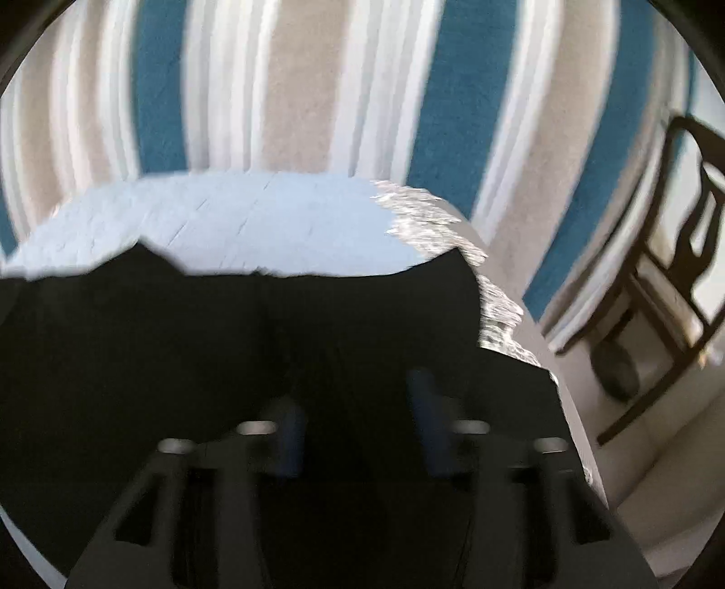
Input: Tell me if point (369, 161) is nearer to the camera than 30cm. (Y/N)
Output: N
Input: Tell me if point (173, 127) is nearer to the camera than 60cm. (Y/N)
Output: Y
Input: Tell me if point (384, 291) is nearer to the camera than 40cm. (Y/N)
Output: Y
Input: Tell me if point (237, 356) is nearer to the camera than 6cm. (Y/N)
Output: N
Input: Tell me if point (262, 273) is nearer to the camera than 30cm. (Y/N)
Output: Y
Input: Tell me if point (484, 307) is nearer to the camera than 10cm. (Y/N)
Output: N
